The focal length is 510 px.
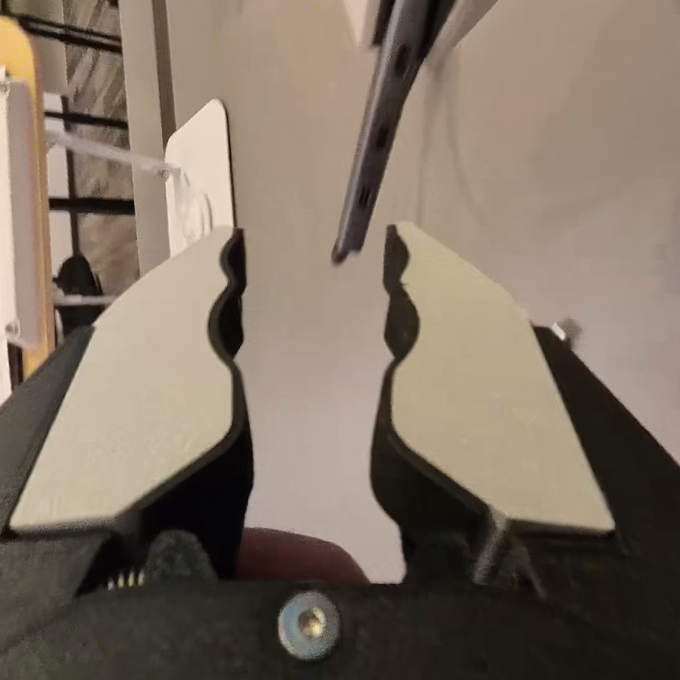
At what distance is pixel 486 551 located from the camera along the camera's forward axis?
0.068 metres

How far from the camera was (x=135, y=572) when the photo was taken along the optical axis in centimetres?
6.8

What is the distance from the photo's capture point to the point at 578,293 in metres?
0.214

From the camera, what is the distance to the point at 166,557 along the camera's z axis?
6.1 centimetres

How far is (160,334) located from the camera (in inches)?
3.51

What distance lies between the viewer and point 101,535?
2.48 inches

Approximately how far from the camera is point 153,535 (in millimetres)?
66

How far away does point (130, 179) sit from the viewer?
9.943ft

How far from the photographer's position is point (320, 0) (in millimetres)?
315
